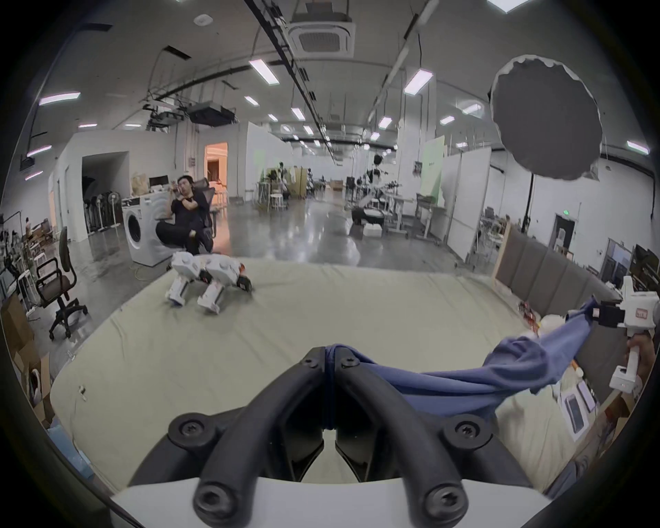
* **the surface at (x=421, y=223) z-depth:** 15.4 feet
* **depth reading for the surface at (x=259, y=227):** 11.7 feet
* **measured depth of the surface at (x=313, y=221):** 13.7 feet
* **the surface at (x=491, y=314) camera depth:** 2.2 feet
* **distance camera to the surface at (x=378, y=218):** 12.5 feet
* **measured depth of the surface at (x=358, y=126):** 19.7 feet
